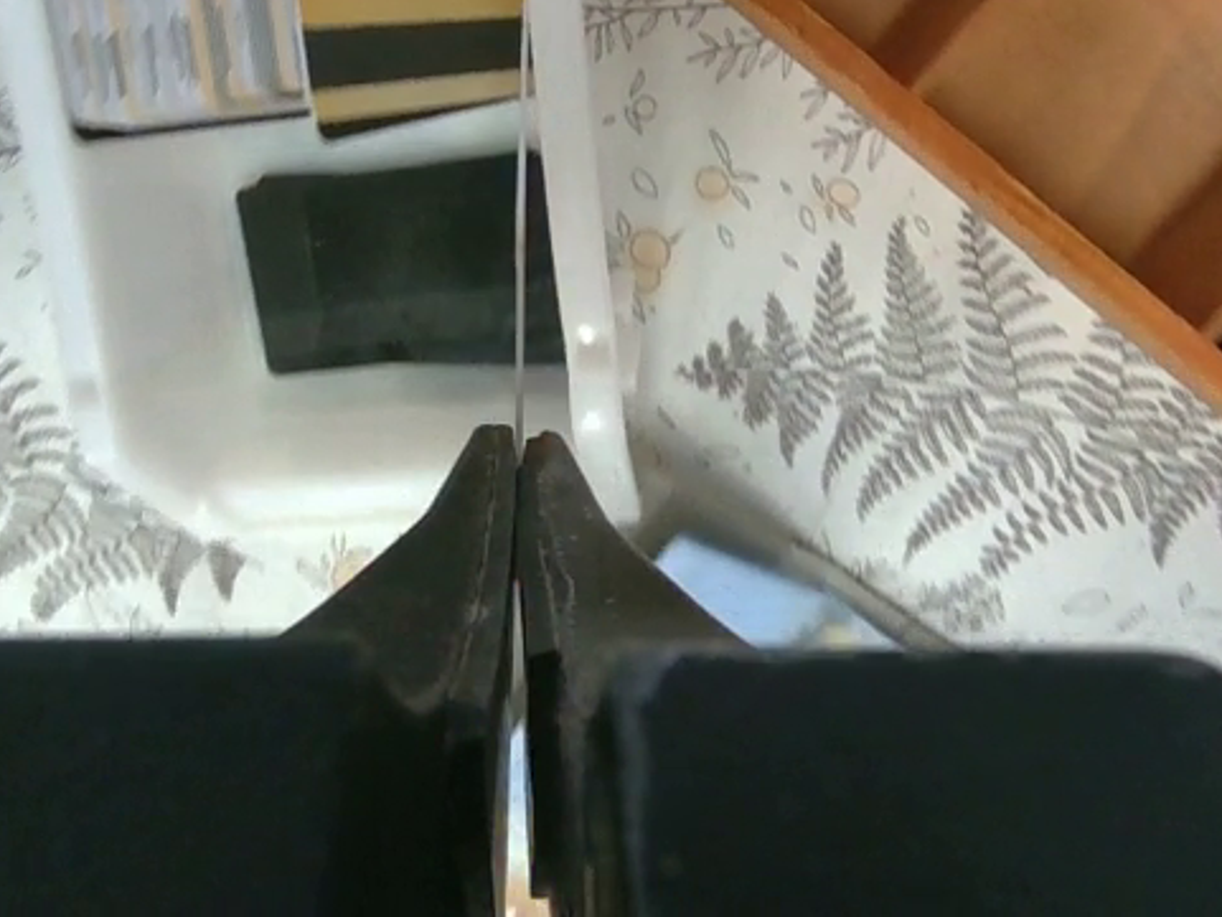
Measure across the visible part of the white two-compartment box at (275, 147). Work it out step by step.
Physical size ~ 11.8 cm
Edge pixels: (31, 178), (588, 109)
Apparent size = sqrt((588 - 31)**2 + (178 - 109)**2) = 561 px
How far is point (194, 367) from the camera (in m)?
0.280
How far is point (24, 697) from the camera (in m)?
0.033
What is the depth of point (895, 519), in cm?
30.5
